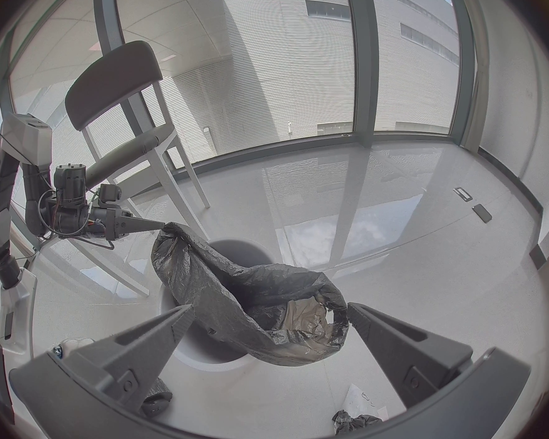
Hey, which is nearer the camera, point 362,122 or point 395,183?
point 395,183
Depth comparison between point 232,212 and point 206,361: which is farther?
point 232,212
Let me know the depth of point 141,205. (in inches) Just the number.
36.6
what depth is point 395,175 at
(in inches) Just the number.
30.6
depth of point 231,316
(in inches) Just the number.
6.5
